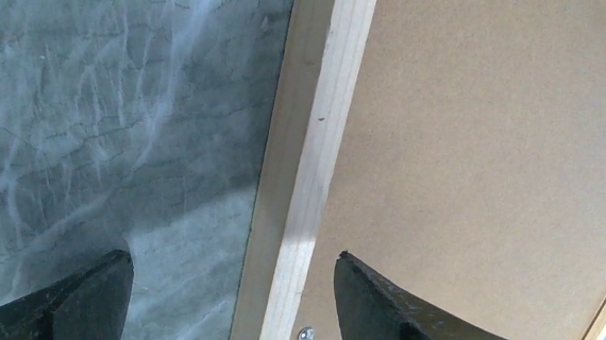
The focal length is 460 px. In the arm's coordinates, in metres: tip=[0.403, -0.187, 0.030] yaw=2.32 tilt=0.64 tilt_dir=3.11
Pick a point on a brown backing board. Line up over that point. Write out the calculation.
Brown backing board: at (523, 122)
Spot straight below the gripper: (208, 234)
Offset right in the picture ≈ 0.154 m
Offset up in the picture ≈ 0.025 m
Picture right, in the arm's axes = (cos(yaw), sin(yaw)) = (cos(2.32), sin(2.32)) = (-0.681, 0.732)
Picture up, in the arm's axes = (-sin(yaw), cos(yaw)) = (-0.732, -0.681)
Move = offset right × picture right + offset up × picture up = 0.154 × (-0.681, 0.732) + 0.025 × (-0.732, -0.681) = (-0.123, 0.096) m
Target = tip + move = (0.403, -0.187) + (-0.123, 0.096) = (0.280, -0.091) m
Length of the move = √((-0.123)² + 0.096²) = 0.156 m
Already lined up (within 0.02 m)? 0.156 ≥ 0.02, so no
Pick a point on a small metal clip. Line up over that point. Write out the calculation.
Small metal clip: at (307, 334)
Spot straight below the gripper: (208, 234)
Offset right in the picture ≈ 0.045 m
Offset up in the picture ≈ -0.061 m
Picture right, in the arm's axes = (cos(yaw), sin(yaw)) = (cos(2.32), sin(2.32)) = (-0.681, 0.732)
Picture up, in the arm's axes = (-sin(yaw), cos(yaw)) = (-0.732, -0.681)
Move = offset right × picture right + offset up × picture up = 0.045 × (-0.681, 0.732) + (-0.061) × (-0.732, -0.681) = (0.014, 0.074) m
Target = tip + move = (0.403, -0.187) + (0.014, 0.074) = (0.417, -0.113) m
Length of the move = √(0.014² + 0.074²) = 0.075 m
Already lined up (within 0.02 m)? 0.075 ≥ 0.02, so no
